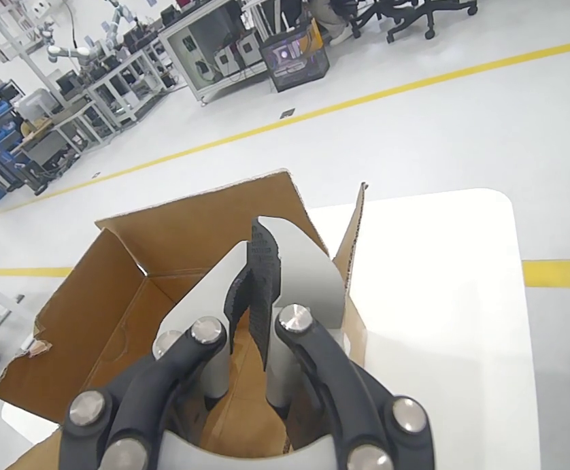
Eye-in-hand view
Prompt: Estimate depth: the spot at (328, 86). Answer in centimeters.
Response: Roughly 275.8 centimeters.

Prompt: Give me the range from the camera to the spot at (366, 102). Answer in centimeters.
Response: Maybe 231.3 centimeters.

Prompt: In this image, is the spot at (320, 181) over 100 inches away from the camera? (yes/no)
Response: no

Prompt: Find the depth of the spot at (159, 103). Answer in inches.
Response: 201.6 inches or so.

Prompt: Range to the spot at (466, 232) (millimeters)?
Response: Depth: 511 millimeters.

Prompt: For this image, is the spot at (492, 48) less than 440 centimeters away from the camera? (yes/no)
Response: yes

